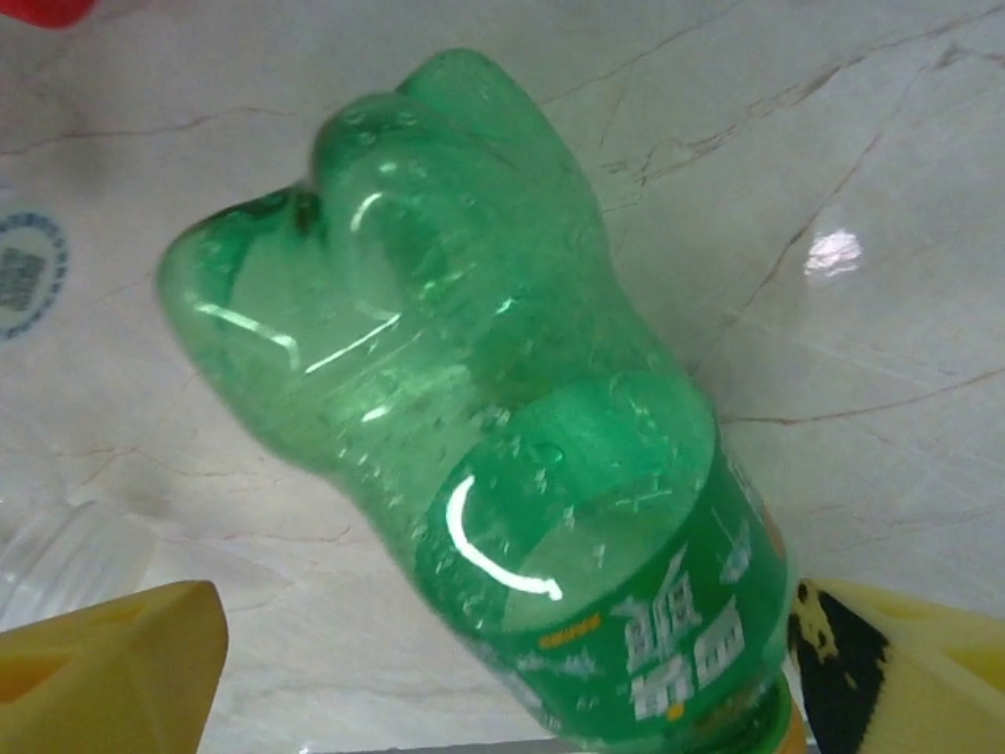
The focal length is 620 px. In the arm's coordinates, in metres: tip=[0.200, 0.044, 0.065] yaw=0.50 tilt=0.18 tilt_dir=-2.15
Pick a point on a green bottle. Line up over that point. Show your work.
Green bottle: at (503, 472)
Going straight down, the gripper lands at: (505, 611)
Offset right in the image ≈ -0.001 m
Offset up in the image ≈ 0.026 m
Image right, in the arm's axes = (cos(yaw), sin(yaw)) = (cos(0.50), sin(0.50)) = (0.878, 0.479)
Image up, in the arm's axes = (-sin(yaw), cos(yaw)) = (-0.479, 0.878)
Move = offset right · image right + offset up · image up = -0.001 · (0.878, 0.479) + 0.026 · (-0.479, 0.878) = (-0.013, 0.022) m
New position = tip + move = (0.200, 0.044) + (-0.013, 0.022) = (0.187, 0.066) m
Distance to move = √((-0.013)² + 0.022²) = 0.026 m
Already lined up (within 0.02 m)? 0.026 ≥ 0.02, so no
